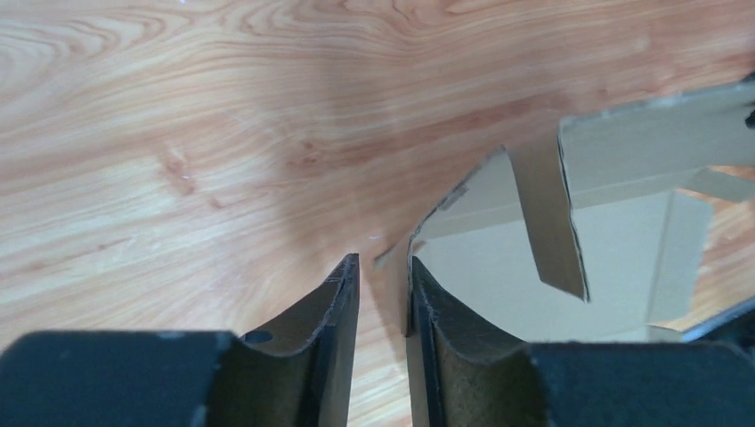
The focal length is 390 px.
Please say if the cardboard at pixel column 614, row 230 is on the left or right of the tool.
Right
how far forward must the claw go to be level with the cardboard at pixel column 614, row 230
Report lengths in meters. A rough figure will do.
0.13 meters
